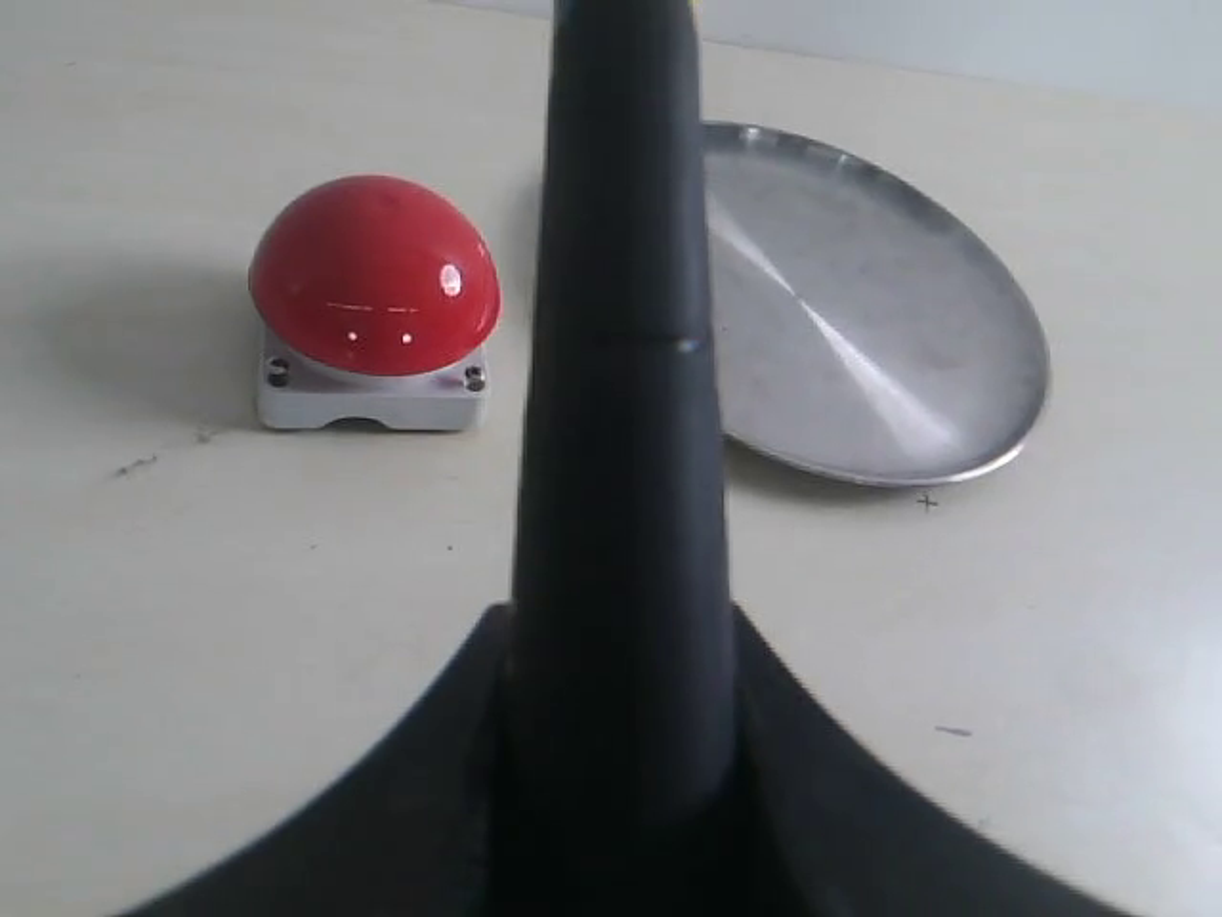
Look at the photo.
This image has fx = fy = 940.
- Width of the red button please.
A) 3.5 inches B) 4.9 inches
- A)
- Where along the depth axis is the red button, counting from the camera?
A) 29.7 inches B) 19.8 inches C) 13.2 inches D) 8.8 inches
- C)
